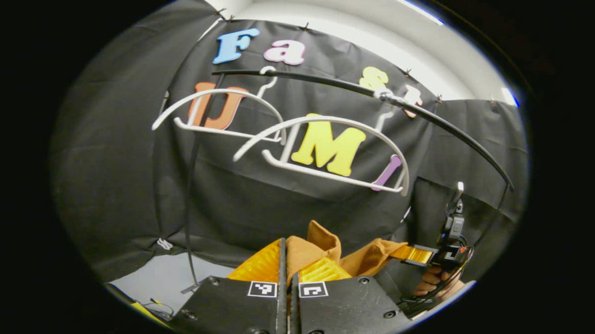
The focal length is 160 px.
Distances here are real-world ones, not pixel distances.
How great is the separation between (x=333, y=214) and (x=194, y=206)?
2.657 feet

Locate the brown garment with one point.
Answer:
[316, 244]

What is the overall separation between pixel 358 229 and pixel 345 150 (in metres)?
0.565

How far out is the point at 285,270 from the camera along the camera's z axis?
3.25 inches

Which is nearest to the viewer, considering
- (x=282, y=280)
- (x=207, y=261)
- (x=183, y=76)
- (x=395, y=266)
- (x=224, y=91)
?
(x=282, y=280)

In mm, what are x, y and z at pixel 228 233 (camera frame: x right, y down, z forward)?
(-425, 465, 850)

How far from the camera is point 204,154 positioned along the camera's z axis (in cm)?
68.6

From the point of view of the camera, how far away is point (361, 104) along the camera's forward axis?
2.421 feet

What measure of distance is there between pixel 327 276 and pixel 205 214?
0.942 m

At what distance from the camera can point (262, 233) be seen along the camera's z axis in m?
0.856

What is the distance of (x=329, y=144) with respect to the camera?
0.754 metres

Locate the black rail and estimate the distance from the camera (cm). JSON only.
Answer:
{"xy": [421, 115], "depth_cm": 19.1}

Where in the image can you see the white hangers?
(321,142)

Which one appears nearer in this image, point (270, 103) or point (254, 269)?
point (254, 269)

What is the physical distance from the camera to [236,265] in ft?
3.138

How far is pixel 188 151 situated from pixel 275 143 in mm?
451

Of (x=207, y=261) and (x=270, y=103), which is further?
(x=207, y=261)

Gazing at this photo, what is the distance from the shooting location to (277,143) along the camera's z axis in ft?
2.377

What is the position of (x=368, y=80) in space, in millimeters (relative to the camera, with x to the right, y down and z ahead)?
(393, -544, 702)

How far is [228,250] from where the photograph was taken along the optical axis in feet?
2.999
